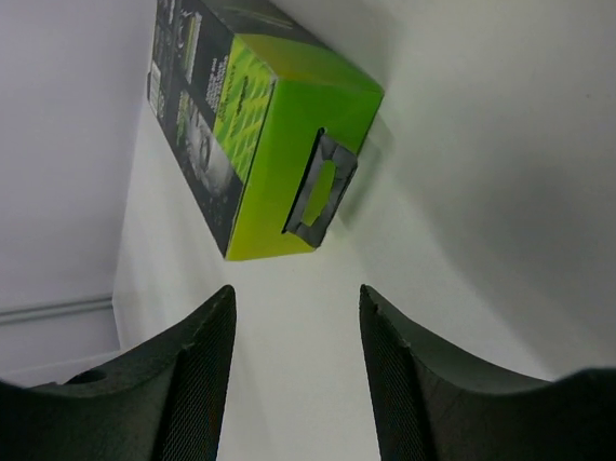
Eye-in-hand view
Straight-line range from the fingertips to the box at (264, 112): 71 millimeters.
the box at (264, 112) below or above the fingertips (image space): Above.
